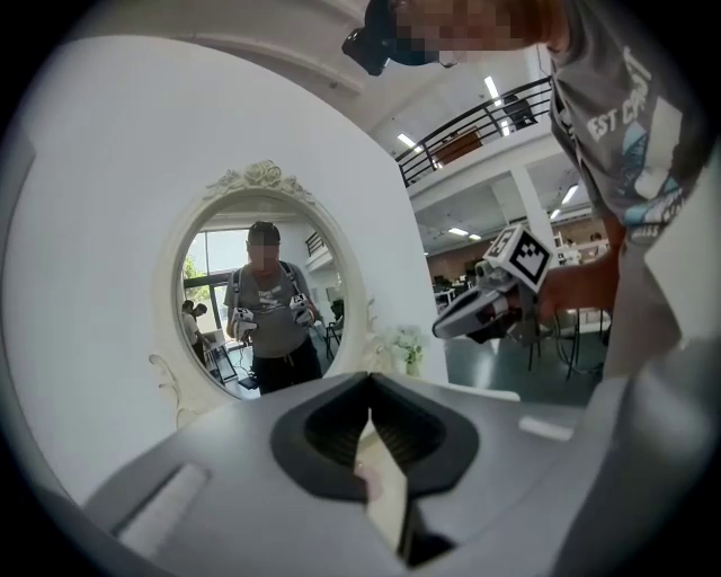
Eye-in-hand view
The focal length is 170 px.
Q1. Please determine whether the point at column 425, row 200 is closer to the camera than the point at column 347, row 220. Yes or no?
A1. no

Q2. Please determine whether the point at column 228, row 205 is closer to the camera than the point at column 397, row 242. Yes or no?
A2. yes

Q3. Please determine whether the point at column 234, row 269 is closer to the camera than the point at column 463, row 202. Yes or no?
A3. yes

